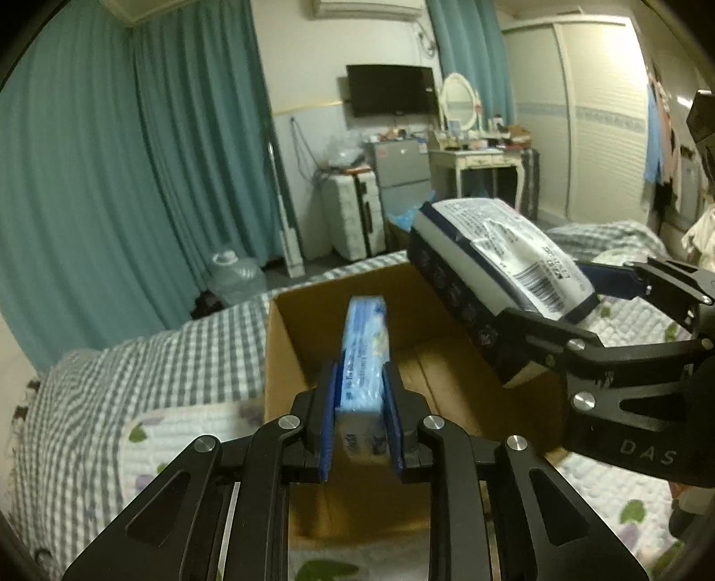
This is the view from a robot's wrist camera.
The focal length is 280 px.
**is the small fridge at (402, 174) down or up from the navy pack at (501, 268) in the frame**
Up.

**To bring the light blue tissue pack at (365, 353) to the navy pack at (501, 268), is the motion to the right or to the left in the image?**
Right.

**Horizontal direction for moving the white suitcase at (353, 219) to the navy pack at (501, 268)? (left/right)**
Right.

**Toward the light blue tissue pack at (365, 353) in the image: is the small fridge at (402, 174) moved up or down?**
Down.

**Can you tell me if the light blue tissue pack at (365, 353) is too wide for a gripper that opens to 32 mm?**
No.

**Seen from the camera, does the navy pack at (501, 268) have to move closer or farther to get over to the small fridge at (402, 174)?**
Farther.

